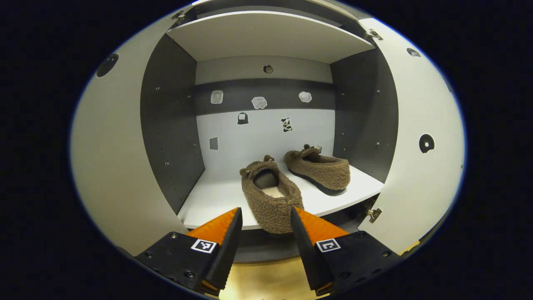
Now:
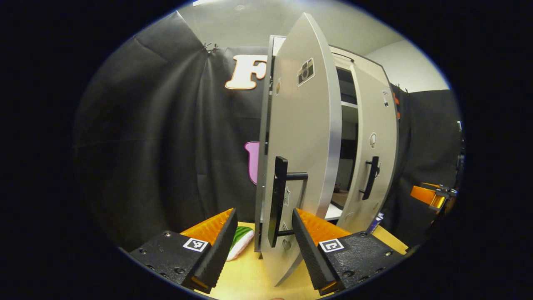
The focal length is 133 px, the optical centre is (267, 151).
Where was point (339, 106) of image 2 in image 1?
moved
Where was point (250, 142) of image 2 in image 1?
hidden
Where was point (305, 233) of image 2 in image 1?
on the gripper
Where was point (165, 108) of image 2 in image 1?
out of view
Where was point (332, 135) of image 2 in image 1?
moved
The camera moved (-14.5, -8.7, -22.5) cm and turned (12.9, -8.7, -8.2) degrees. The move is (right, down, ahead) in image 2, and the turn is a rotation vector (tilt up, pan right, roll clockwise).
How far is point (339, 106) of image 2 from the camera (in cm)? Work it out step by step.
In image 1: it moved, so can't triangulate
Depth by eye ≈ 10.4 cm
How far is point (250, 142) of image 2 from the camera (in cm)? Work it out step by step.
In image 1: hidden, so can't triangulate
Depth by eye ≈ 70.1 cm
